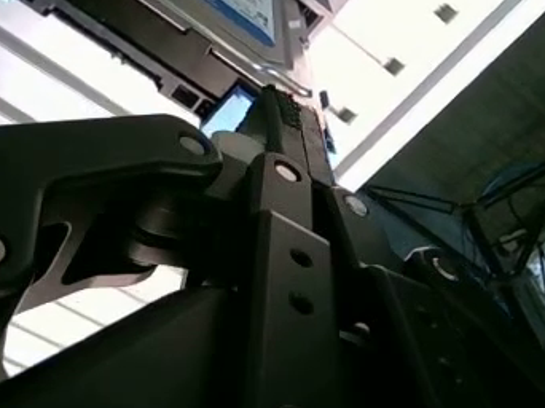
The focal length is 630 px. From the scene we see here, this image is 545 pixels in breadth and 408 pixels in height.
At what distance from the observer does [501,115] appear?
1302mm

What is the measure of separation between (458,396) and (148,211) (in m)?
0.06

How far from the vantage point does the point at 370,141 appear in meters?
0.39

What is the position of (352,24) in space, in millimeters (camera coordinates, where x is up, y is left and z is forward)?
(98, -44, 342)

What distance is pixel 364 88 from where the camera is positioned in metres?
0.37

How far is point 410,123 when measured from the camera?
0.38 meters

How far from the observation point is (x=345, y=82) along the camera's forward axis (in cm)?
36.3

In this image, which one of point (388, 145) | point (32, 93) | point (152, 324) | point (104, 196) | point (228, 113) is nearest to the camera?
point (152, 324)

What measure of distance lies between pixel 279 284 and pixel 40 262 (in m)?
0.04

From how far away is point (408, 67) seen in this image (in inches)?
14.14

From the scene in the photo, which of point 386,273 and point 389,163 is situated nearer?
point 386,273

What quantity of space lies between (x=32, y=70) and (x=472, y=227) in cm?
107.2

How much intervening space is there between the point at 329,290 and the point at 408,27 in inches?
11.03

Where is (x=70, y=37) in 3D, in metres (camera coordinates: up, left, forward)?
(0.092, 0.111, 0.339)

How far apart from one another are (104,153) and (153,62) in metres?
0.09

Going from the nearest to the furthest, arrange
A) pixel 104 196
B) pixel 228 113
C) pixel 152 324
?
pixel 152 324
pixel 104 196
pixel 228 113

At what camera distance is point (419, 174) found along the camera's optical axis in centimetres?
137.7

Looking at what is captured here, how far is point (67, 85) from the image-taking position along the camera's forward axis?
35.6 centimetres

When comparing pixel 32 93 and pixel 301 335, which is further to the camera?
pixel 32 93

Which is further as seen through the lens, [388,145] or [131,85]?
[388,145]

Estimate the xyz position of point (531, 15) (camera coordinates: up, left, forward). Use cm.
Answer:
(10.2, -14.0, 34.3)

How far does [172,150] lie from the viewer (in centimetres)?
11.2

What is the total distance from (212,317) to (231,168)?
47 mm
